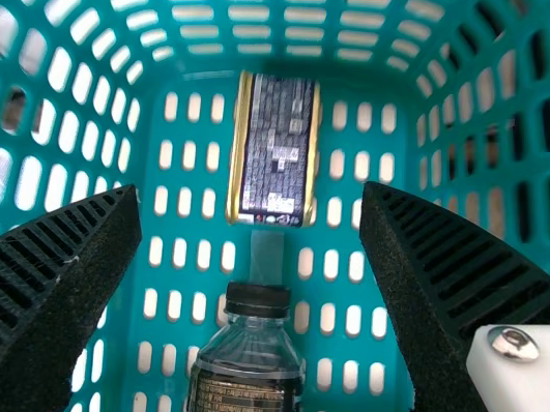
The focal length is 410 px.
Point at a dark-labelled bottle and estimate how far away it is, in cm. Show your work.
Pixel: (242, 393)
Endpoints: (193, 364), (302, 372)
Apparent span = √((302 − 193)² + (372 − 364)²) = 109 px
Physical span ≈ 6.2 cm
Depth = focal length × physical span ÷ apparent span = 410 × 6.2 ÷ 109 = 23.3 cm
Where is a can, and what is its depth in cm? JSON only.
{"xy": [276, 151], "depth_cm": 24.5}
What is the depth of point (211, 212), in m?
0.297
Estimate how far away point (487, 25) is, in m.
0.196
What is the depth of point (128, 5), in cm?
23.4
